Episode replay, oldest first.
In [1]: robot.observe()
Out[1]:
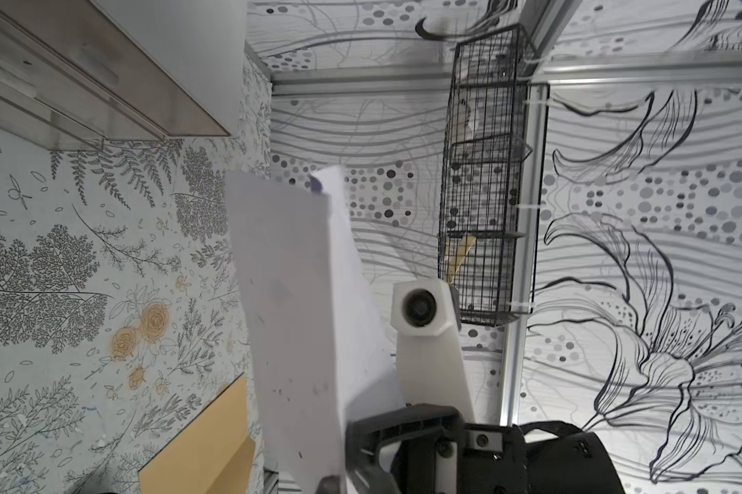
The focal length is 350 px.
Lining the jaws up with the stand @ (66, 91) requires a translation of 14.6 centimetres left and 9.5 centimetres up.
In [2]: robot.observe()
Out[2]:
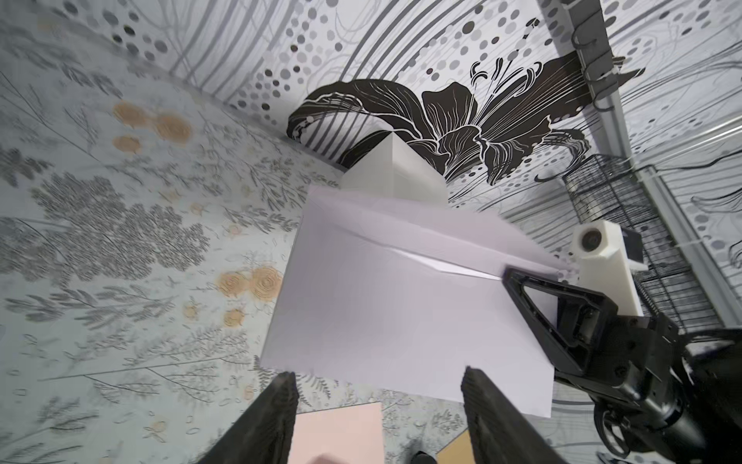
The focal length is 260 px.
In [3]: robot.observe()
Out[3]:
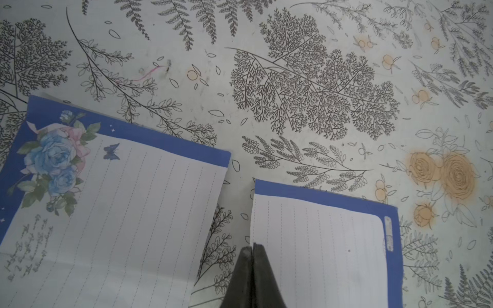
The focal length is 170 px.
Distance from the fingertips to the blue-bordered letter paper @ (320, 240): 6.2 centimetres.
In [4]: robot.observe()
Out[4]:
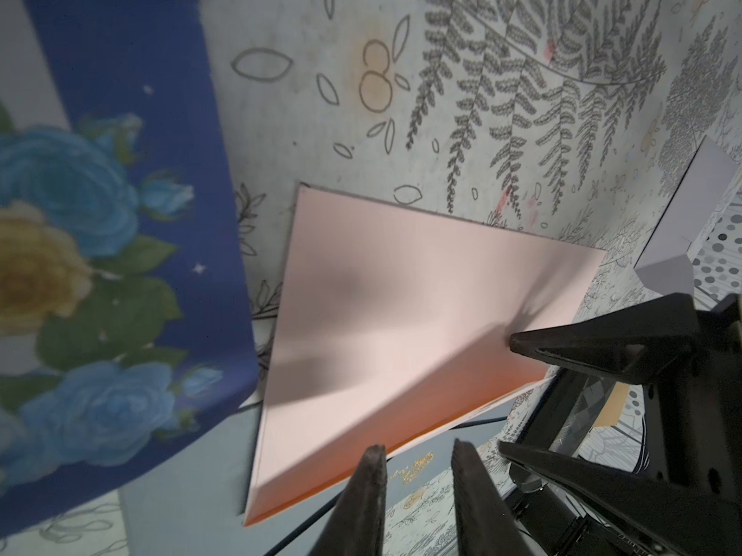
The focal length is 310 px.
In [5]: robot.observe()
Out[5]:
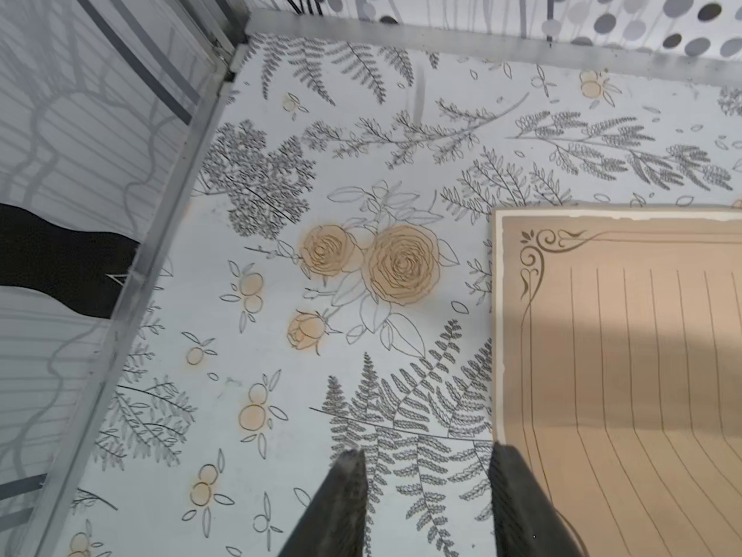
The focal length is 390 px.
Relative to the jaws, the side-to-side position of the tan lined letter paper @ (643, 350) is 10.5 centimetres right.
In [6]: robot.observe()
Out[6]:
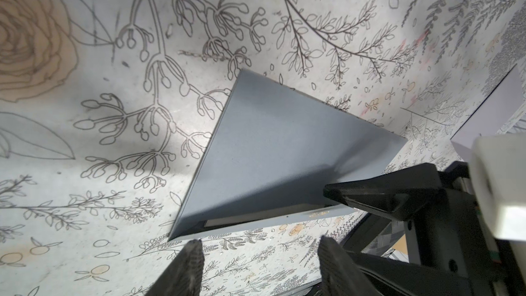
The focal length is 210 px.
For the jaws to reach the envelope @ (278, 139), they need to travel 1.3 centimetres right, 2.2 centimetres up and 5.2 centimetres forward.
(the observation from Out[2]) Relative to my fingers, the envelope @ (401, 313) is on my right.
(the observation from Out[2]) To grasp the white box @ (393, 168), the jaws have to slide right.
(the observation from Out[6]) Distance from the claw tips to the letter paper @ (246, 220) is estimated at 6.2 centimetres.
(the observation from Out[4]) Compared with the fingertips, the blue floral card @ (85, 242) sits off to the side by 5.4 centimetres left.
